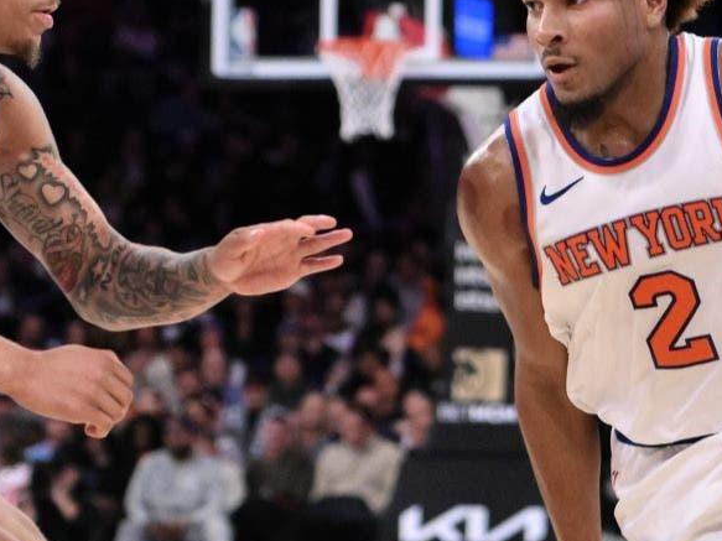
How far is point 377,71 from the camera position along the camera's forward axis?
47.0 ft

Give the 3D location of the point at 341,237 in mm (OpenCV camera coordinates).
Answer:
(-34, -58, 4542)

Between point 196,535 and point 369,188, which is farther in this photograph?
point 369,188

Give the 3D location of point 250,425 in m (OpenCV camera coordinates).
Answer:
(-0.71, 1.00, 16.95)

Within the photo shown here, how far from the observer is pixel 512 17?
14752mm

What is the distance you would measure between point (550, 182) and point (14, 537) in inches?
44.5

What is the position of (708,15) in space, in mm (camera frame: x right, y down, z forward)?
(3126, -2289, 23742)

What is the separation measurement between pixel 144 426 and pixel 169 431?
0.22m

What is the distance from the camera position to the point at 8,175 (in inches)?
194

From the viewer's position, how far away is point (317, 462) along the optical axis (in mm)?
16024

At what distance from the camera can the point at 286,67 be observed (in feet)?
47.4

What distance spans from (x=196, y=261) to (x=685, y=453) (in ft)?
3.06

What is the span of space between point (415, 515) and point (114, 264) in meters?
10.4

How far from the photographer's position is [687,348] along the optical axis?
15.1 feet

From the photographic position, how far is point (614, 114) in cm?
466

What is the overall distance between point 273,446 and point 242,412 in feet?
4.17

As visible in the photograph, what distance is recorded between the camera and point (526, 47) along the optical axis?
14840 mm

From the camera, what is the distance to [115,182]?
73.3 ft

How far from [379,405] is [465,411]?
1637 millimetres
